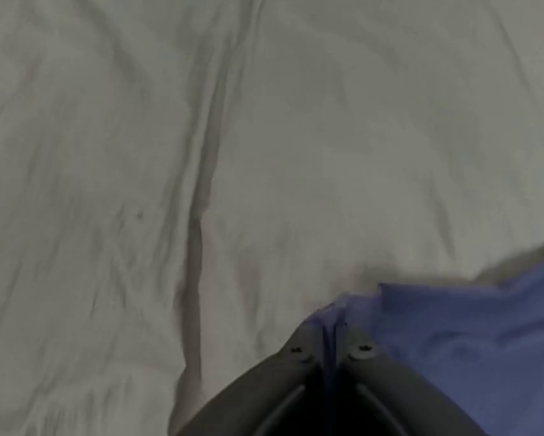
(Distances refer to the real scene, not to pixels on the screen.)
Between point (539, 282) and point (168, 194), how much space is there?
0.238 m

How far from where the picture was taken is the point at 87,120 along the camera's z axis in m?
0.231

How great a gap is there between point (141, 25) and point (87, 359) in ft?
0.870

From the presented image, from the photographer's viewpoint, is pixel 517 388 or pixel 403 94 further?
pixel 403 94

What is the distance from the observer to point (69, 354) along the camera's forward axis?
16.5 cm

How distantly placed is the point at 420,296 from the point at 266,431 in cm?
14.7

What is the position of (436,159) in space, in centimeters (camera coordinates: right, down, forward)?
(11.2, -3.9, 22.9)

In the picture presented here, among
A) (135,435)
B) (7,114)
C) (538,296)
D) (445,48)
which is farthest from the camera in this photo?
(445,48)

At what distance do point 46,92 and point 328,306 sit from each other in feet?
0.843

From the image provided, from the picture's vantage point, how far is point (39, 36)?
276 millimetres

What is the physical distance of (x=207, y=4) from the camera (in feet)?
0.980

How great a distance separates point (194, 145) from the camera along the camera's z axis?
224mm

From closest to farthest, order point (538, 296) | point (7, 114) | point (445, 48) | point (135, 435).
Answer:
1. point (135, 435)
2. point (538, 296)
3. point (7, 114)
4. point (445, 48)

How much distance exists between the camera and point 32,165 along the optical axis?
0.213m

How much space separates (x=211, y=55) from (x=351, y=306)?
0.689 ft

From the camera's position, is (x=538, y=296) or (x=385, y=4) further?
(x=385, y=4)

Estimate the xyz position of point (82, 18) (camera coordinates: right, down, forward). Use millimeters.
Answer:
(-190, -183, 287)

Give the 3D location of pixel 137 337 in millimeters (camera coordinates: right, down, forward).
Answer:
(-69, 60, 172)

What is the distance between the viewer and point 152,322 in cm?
17.6

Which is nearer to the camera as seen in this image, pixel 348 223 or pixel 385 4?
pixel 348 223

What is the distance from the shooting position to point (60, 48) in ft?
0.872

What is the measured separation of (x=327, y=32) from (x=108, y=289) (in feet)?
0.857

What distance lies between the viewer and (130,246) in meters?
0.193
